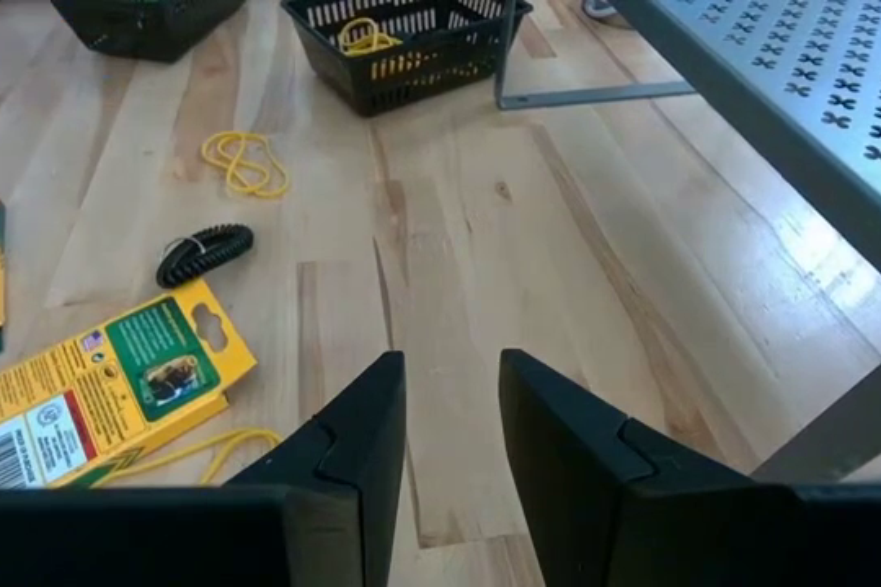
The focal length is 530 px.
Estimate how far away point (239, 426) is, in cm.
22.9
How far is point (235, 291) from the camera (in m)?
0.28
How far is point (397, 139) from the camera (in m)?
0.37
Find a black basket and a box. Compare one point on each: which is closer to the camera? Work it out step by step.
Black basket: at (442, 57), depth: about 37.7 cm
Box: at (69, 416), depth: about 21.9 cm
Comparison: 21.9 < 37.7
Answer: box
